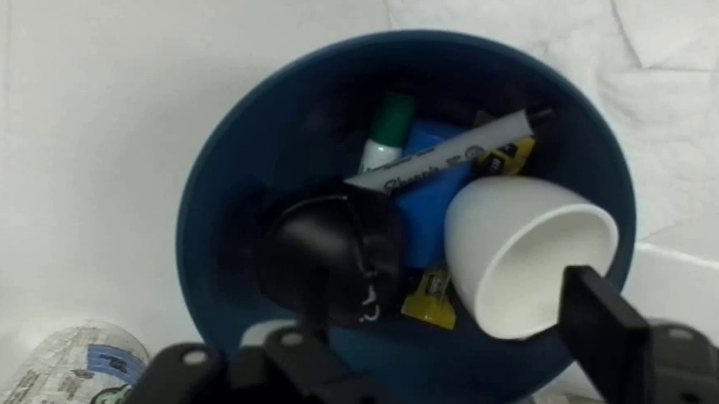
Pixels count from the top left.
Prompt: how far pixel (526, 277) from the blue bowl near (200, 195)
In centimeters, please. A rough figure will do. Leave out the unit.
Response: 13

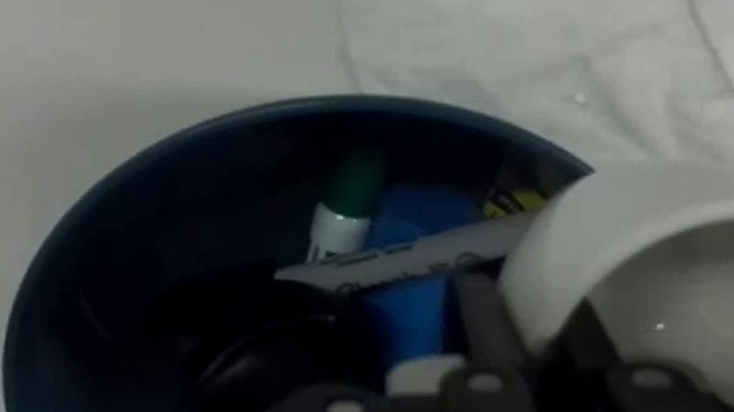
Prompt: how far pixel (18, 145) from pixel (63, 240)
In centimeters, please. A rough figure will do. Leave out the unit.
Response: 7

